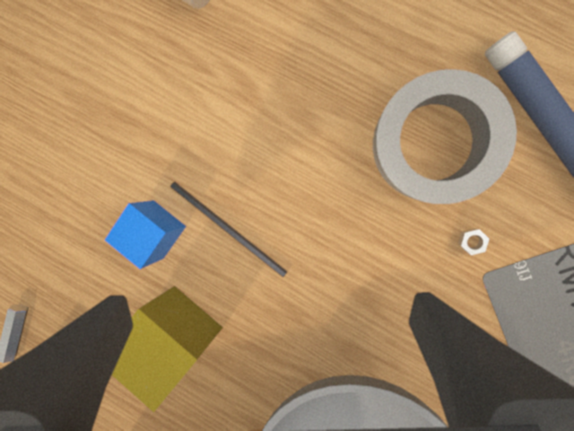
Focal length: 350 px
Based on this photo, what's the distance between the cube at (163, 346) and the marker at (535, 94)? (in metres) Tell me briefly.
Answer:
Best guess: 0.175 m.
camera to the cube at (163, 346) distance pls
(in metres) Answer in a sentence.
Answer:
It's roughly 0.145 m from the lens.
Please report the distance between the lens and the block at (144, 233). (in metres) Answer in a sentence.
Answer:
I'd estimate 0.153 m.
Length of the straight line joining the spot at pixel (473, 7) and the block at (144, 233)? (in metres) Tell me briefly.
Answer:
Best guess: 0.165 m.
